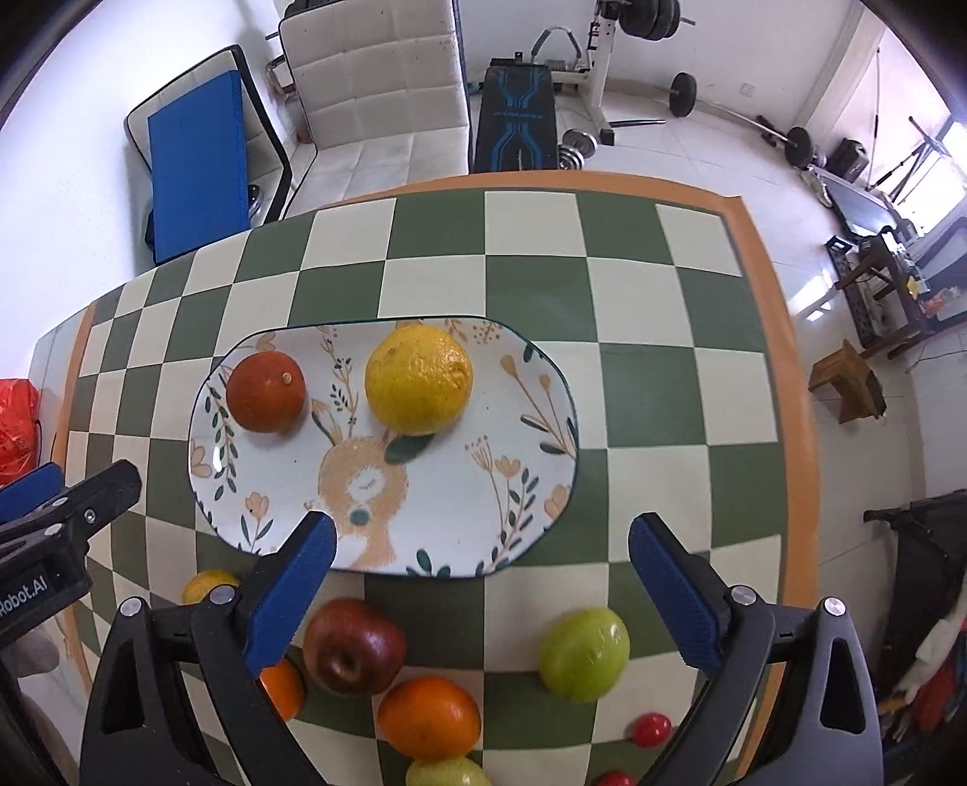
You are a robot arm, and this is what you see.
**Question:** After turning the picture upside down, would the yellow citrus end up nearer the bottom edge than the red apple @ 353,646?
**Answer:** yes

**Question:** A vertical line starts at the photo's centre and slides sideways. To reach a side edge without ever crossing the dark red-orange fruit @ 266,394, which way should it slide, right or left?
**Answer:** right

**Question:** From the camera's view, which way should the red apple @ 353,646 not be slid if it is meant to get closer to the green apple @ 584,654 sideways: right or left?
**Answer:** left

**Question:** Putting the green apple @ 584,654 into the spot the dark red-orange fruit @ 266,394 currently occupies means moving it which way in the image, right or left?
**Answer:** left

